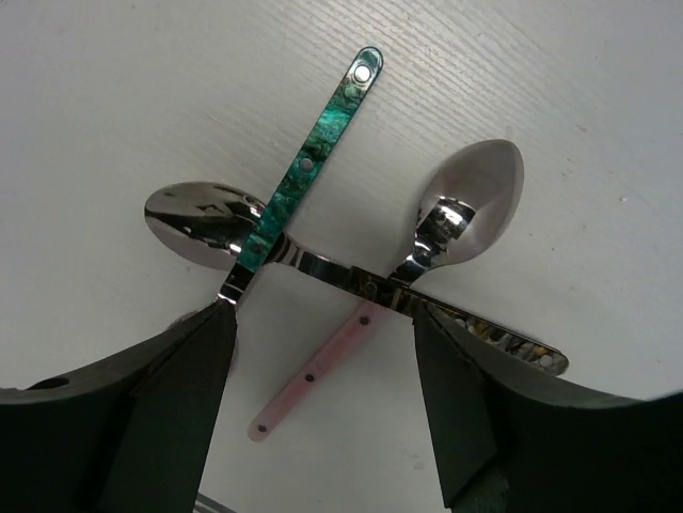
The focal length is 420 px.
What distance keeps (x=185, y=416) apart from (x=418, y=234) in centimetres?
13.2

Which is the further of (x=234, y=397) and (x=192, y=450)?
(x=234, y=397)

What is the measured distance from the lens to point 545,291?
0.213m

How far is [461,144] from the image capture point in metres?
0.193

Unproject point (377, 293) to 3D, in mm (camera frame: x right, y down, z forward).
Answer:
(17, 15, 201)

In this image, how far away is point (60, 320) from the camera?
0.233 meters

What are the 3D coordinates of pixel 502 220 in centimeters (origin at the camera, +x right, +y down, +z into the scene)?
(7.6, -2.0, 19.8)

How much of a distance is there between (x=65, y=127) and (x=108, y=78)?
33mm

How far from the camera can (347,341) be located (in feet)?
0.713

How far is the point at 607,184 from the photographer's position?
0.195 m

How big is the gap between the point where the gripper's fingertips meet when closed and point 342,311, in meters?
0.073

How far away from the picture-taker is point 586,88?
18.3 centimetres

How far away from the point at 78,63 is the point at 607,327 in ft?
0.954

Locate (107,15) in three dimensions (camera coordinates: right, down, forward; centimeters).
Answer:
(-10.4, -11.0, 18.4)

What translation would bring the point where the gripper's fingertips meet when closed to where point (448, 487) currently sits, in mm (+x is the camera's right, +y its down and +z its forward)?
(33, 40, -44)

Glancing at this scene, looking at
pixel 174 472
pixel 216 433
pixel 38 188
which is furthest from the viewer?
pixel 216 433

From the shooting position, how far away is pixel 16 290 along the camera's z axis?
22.9cm

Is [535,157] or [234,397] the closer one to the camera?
[535,157]

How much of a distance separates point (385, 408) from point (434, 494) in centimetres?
7.0

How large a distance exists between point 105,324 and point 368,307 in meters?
0.148

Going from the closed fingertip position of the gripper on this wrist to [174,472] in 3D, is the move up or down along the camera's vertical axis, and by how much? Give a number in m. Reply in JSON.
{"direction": "down", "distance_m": 0.032}

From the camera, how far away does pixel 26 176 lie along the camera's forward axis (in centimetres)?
20.8

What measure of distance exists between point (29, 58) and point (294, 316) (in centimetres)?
17.4

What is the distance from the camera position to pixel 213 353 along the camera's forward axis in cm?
12.1

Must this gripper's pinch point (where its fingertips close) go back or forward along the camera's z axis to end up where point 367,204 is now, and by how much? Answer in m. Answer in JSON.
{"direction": "forward", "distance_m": 0.054}

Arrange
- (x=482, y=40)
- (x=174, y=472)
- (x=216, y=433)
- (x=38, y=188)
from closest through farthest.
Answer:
(x=174, y=472) < (x=482, y=40) < (x=38, y=188) < (x=216, y=433)
